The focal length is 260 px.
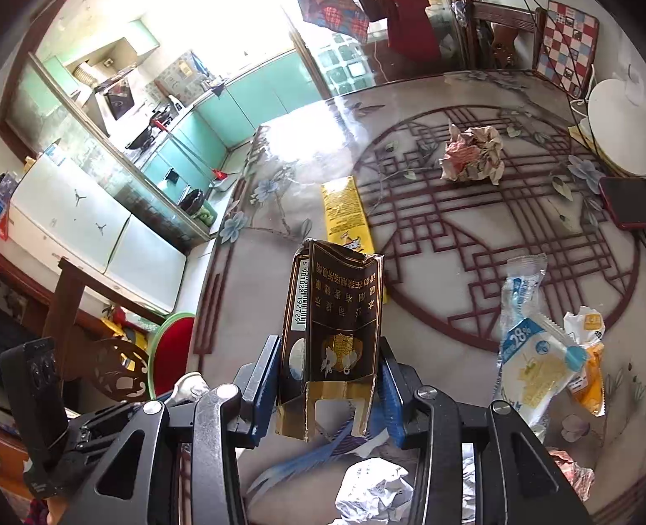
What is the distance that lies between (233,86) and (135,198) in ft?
4.791

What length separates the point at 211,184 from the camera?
2.161 meters

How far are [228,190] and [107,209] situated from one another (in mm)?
1127

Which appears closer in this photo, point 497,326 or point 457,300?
point 497,326

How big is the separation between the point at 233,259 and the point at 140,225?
5.209 feet

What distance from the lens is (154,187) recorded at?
139.8cm

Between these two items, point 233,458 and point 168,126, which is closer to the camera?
point 233,458

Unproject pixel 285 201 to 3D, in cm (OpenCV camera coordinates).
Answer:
(-5.8, -9.7, 39.3)

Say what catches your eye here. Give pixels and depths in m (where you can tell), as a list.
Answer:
- orange packet [588,382]
- crumpled printed paper [473,155]: 0.238 m
- white paper wad [373,495]: 0.116 m
- white-and-blue wrapper [532,353]: 0.137 m
- phone [632,201]
- torn dark carton [334,324]: 0.107 m

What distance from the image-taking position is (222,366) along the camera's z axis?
28.0 centimetres

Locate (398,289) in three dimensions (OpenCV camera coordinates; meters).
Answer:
(0.074, 0.026, 0.244)

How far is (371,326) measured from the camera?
0.346 feet

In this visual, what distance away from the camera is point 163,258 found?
1611mm

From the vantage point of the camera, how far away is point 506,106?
32.3cm

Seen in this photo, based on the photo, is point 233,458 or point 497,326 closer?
point 233,458

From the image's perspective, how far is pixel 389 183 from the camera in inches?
12.78

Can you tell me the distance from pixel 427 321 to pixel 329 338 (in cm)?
14.7

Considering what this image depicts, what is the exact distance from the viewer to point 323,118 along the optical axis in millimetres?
511
